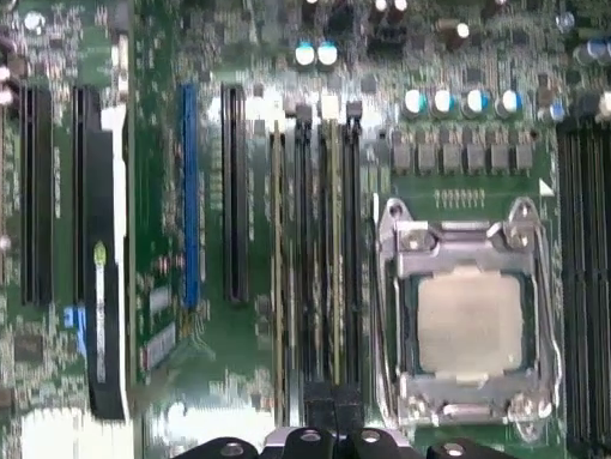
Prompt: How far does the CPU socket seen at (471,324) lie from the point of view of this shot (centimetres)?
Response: About 19.5 centimetres.

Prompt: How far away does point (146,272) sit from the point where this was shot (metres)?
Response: About 0.138 metres.

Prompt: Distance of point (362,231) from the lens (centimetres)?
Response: About 20.0 centimetres.

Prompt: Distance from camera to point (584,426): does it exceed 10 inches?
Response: No.

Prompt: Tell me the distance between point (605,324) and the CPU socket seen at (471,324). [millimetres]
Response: About 61 millimetres.

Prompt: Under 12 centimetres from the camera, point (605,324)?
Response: No.

